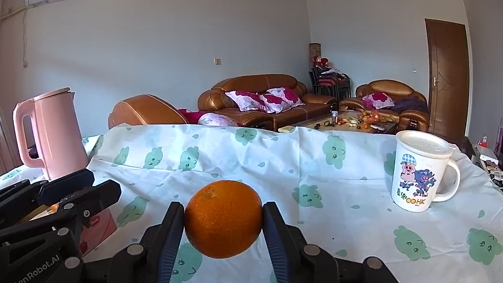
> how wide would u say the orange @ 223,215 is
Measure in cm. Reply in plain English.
The true width of the orange @ 223,215 is 4.1 cm.
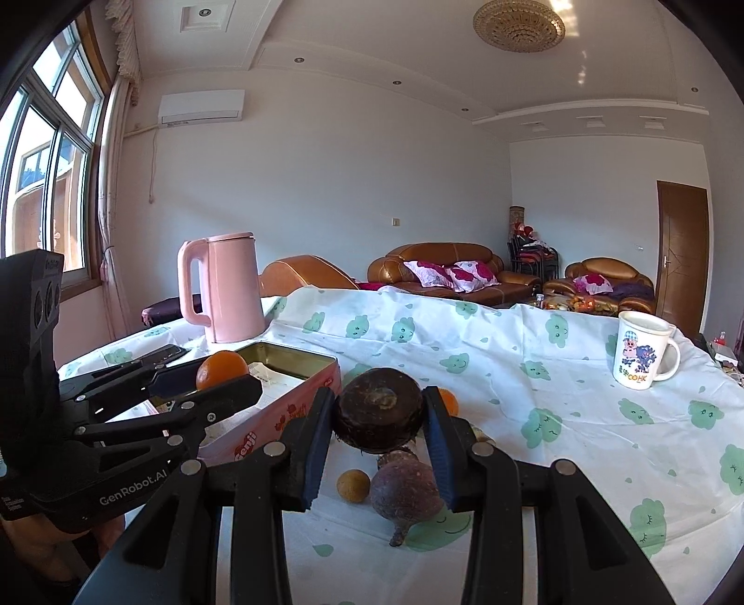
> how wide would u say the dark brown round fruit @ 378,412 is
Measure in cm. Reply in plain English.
The true width of the dark brown round fruit @ 378,412 is 3.4 cm.
